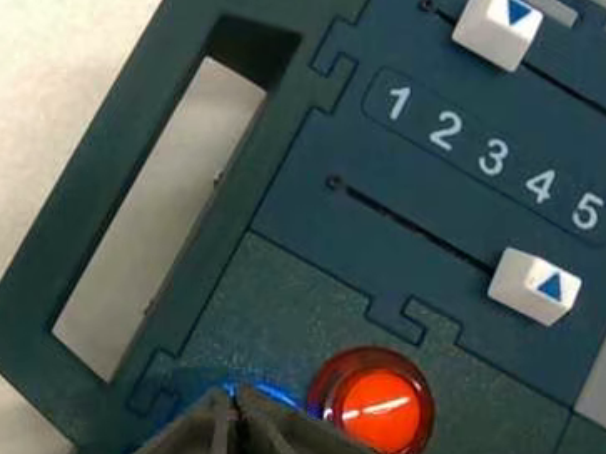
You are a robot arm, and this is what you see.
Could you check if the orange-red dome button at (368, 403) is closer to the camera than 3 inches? No.
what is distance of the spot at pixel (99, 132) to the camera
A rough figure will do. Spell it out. Seven inches.
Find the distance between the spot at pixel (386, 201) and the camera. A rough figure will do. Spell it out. Eight inches.
